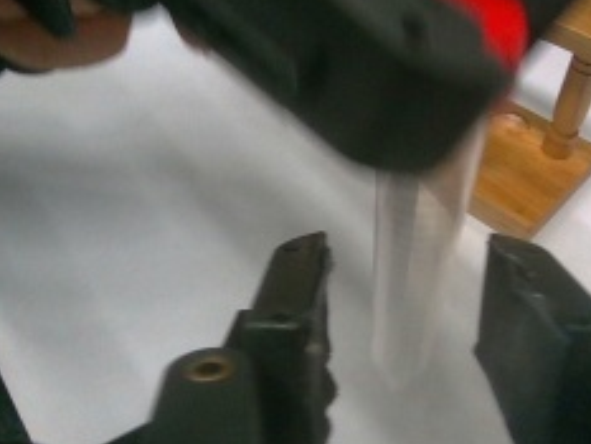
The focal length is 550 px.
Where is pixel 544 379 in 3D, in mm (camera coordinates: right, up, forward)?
(36, -23, 75)

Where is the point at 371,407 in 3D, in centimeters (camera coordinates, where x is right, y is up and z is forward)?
(2.9, -6.9, 20.2)

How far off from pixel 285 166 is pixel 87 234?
100 millimetres

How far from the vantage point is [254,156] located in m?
0.293

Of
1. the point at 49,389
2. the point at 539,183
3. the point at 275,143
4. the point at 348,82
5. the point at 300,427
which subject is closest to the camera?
the point at 348,82

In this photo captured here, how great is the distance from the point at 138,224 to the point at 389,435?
0.151 m

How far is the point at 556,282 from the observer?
82mm

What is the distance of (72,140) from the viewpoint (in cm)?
31.1

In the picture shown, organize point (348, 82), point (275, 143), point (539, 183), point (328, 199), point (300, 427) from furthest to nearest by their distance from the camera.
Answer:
point (275, 143), point (328, 199), point (539, 183), point (300, 427), point (348, 82)

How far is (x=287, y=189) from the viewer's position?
0.907 feet

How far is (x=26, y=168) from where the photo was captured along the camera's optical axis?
29.9 cm

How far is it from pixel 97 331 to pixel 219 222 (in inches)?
2.82

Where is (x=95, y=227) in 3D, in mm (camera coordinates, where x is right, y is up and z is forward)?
(-93, -3, 271)

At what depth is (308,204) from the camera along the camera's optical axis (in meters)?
0.269

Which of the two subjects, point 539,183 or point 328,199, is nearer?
point 539,183

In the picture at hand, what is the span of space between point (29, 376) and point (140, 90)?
0.178m

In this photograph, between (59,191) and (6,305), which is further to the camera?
(59,191)

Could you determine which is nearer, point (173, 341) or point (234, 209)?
point (173, 341)

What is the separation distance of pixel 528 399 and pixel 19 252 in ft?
0.801

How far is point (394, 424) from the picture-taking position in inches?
7.75

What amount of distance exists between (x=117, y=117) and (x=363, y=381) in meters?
0.205

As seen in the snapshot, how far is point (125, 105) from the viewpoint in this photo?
1.075 ft

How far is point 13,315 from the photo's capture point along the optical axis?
0.241 meters
